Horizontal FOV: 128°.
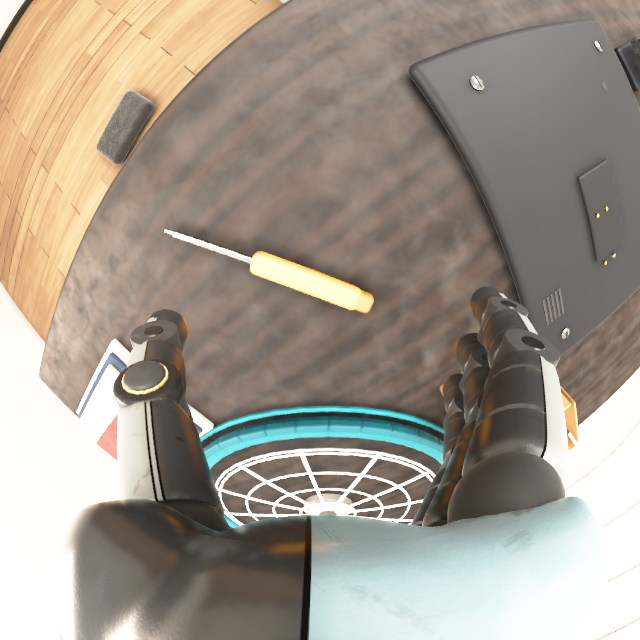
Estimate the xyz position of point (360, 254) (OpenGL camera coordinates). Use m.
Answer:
(0.045, 0.073, -0.314)

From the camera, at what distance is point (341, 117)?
0.810 feet

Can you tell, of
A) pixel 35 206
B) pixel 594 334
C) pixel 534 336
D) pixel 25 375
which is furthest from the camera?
pixel 25 375

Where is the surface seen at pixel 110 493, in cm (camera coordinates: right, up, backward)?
(-123.9, -102.6, -116.0)

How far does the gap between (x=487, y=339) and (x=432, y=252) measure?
22.9 centimetres

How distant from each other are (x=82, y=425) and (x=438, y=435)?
1.93 meters

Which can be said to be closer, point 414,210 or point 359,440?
point 414,210

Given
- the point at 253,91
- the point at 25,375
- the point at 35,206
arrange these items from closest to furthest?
the point at 253,91 < the point at 35,206 < the point at 25,375

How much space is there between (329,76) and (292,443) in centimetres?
52.3

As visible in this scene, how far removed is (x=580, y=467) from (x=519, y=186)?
104.6 centimetres

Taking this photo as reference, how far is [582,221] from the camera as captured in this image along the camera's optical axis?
25.1cm

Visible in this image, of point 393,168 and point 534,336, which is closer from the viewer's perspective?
point 534,336

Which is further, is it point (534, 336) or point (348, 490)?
point (348, 490)

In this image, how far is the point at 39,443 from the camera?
0.95 m

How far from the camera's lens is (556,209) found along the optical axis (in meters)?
0.25

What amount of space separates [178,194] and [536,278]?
1.475 feet

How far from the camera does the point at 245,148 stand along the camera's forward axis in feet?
0.86

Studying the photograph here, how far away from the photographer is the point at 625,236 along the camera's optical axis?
0.25 metres

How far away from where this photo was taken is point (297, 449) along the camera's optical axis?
427 millimetres

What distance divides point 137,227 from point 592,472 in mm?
1356

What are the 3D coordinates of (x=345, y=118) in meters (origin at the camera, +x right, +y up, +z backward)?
(0.026, 0.209, -0.247)

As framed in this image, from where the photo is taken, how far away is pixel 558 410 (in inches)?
2.01

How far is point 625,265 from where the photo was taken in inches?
10.53
